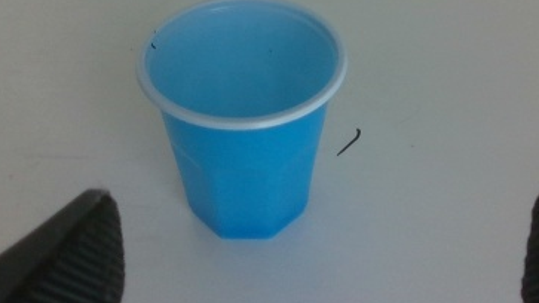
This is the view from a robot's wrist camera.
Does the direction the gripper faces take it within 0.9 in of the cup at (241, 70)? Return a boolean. false
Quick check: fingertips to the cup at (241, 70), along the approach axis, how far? Approx. 158 mm.
